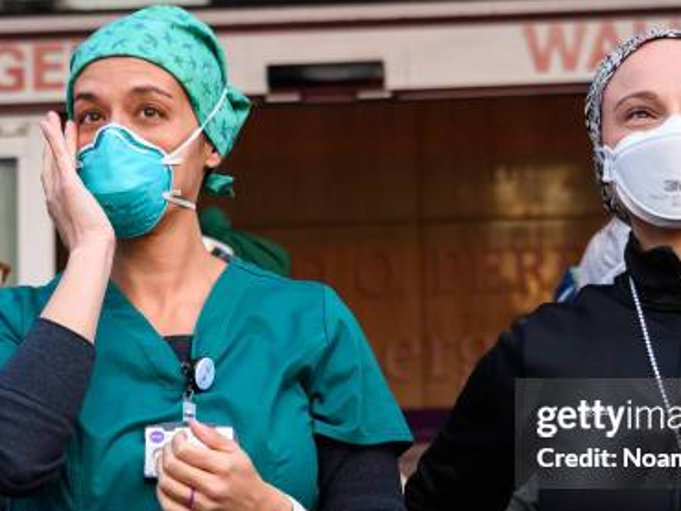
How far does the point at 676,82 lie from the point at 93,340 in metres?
0.94

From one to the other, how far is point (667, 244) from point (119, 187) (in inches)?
31.9

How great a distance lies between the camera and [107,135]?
92.9 inches

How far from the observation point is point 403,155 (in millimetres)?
8224

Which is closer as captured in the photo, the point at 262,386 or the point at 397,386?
the point at 262,386

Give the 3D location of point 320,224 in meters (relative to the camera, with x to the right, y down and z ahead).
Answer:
(-0.10, -0.16, 8.24)

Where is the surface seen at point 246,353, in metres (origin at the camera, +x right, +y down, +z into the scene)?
(-0.13, 0.14, 2.30)

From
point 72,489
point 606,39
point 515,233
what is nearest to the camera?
point 72,489

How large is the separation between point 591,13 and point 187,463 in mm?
3693

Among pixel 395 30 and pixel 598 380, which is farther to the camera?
pixel 395 30

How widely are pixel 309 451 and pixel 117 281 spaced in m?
0.40

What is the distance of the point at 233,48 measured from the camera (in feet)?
18.2

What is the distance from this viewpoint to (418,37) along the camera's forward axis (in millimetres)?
5484

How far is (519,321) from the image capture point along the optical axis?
8.11 feet

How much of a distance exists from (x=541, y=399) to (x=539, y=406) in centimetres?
1

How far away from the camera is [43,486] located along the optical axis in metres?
2.15

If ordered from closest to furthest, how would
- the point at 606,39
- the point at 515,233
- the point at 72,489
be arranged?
1. the point at 72,489
2. the point at 606,39
3. the point at 515,233

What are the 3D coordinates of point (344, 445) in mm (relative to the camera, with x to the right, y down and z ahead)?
(5, 276, 2344)

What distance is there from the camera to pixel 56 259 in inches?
233

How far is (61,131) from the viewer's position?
2409 millimetres

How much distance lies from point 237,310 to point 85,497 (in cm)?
35

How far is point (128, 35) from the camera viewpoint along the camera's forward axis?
8.01ft

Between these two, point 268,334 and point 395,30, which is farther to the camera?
point 395,30
